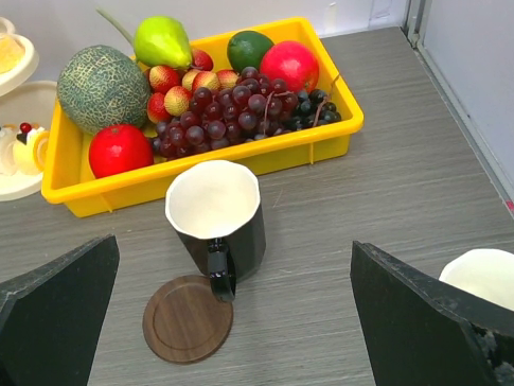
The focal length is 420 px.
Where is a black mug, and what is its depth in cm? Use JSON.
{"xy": [212, 206], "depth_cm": 38.0}
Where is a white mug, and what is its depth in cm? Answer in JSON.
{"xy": [499, 277], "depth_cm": 28.9}
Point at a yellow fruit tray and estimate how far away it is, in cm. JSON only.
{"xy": [281, 153], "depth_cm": 47.9}
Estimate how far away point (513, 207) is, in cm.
46.8
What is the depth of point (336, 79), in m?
0.500
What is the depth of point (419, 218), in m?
0.442
